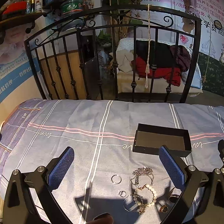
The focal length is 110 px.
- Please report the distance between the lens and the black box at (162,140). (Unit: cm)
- 34.3 centimeters
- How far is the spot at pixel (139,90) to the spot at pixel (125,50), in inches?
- 24.0 inches
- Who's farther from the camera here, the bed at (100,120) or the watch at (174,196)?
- The bed
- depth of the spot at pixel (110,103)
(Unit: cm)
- 51.5 centimeters
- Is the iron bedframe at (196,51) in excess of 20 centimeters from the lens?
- Yes
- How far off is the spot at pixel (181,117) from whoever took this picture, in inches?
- 16.0 inches
